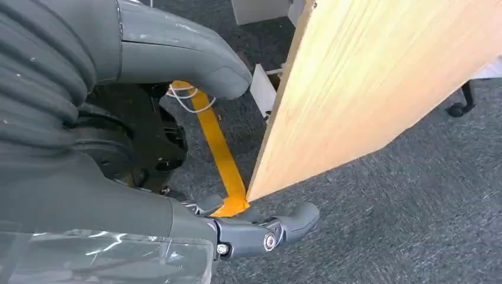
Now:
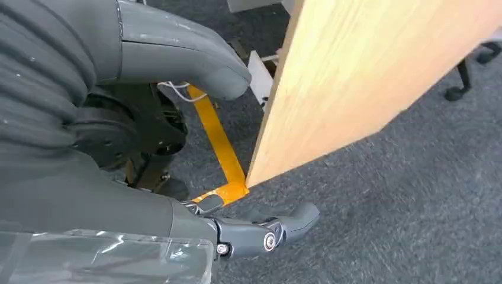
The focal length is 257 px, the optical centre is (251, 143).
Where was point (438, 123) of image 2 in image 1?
[444, 141]
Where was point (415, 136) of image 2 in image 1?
[421, 153]
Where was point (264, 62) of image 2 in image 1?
[269, 75]
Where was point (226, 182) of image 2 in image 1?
[226, 195]
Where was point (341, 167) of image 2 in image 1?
[344, 184]
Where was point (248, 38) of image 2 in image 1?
[254, 50]
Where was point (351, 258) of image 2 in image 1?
[352, 279]
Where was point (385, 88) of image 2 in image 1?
[390, 107]
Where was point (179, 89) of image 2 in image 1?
[182, 100]
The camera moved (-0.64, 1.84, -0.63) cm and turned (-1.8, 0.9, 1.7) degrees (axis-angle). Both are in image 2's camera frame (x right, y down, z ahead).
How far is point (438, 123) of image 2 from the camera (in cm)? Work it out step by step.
In image 1: (444, 141)
Lens distortion: small
With the camera's turn undone = (444, 141) rotated by (1.8, -0.9, -1.7) degrees = (438, 127)
Shift in y = 127 - 123 = 4 px, too small to triangulate
Depth ≈ 103.0 cm
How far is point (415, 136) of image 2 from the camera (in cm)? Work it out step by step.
In image 1: (421, 153)
Lens distortion: small
With the camera's turn undone = (421, 153) rotated by (1.8, -0.9, -1.7) degrees = (415, 140)
Shift in y = 140 - 136 = 4 px, too small to triangulate
Depth ≈ 98.2 cm
